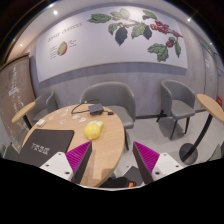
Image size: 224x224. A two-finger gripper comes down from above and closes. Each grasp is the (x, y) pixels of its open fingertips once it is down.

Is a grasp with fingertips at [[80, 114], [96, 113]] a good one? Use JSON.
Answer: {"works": false, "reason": "finger_hits_object"}

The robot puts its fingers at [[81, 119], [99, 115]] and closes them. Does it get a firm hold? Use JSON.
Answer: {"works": false, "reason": "slips"}

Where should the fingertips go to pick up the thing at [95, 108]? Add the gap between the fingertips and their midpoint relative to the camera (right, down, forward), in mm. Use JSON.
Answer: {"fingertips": [[88, 114], [104, 110]], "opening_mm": 90, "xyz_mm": [-82, 1, 450]}

